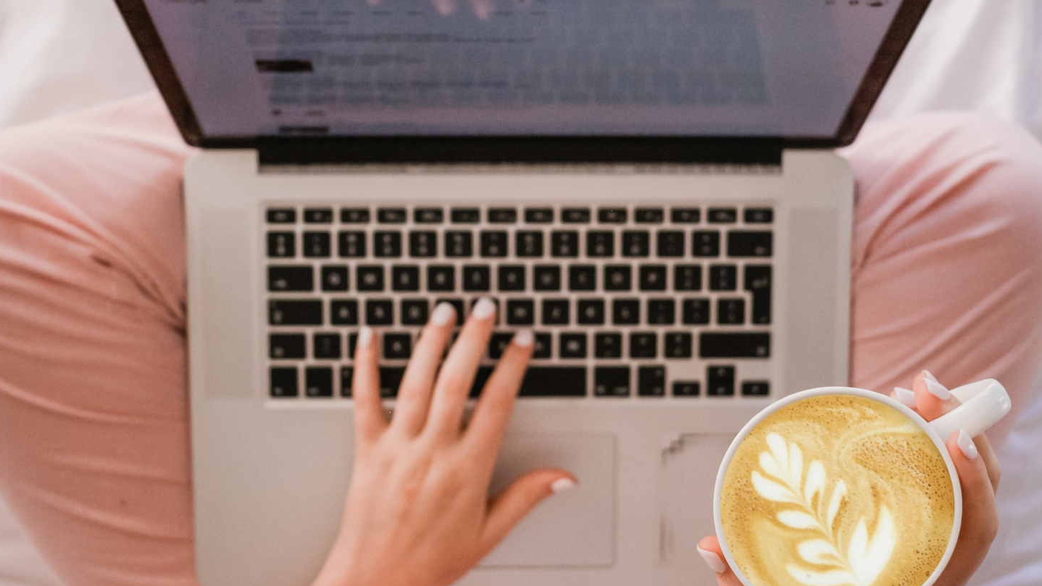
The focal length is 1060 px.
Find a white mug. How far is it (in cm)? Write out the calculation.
Position in the image: (965, 418)
Opposite edges: (733, 569), (1006, 393)
Size in pixels = √((1006 − 733)² + (569 − 393)²) = 325 px
Physical size ≈ 12.4 cm
Distance = focal length × physical size ÷ size in pixels = 1060 × 12.4 ÷ 325 = 40.4 cm
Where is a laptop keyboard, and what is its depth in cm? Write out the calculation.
Position in the image: (537, 282)
Opposite edges: (267, 287), (769, 299)
Size in pixels = √((769 − 267)² + (299 − 287)²) = 502 px
Physical size ≈ 26.4 cm
Distance = focal length × physical size ÷ size in pixels = 1060 × 26.4 ÷ 502 = 55.7 cm
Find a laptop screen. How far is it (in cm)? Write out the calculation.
Position in the image: (519, 44)
Opposite edges: (126, 11), (883, 38)
Size in pixels = √((883 − 126)² + (38 − 11)²) = 757 px
Physical size ≈ 35.6 cm
Distance = focal length × physical size ÷ size in pixels = 1060 × 35.6 ÷ 757 = 49.8 cm
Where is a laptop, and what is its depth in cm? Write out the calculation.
Position in the image: (512, 201)
Opposite edges: (188, 277), (864, 118)
Size in pixels = √((864 − 188)² + (277 − 118)²) = 694 px
Physical size ≈ 36.4 cm
Distance = focal length × physical size ÷ size in pixels = 1060 × 36.4 ÷ 694 = 55.6 cm
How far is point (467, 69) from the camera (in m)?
0.51
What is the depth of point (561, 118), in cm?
54.5
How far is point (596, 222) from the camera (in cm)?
55.5
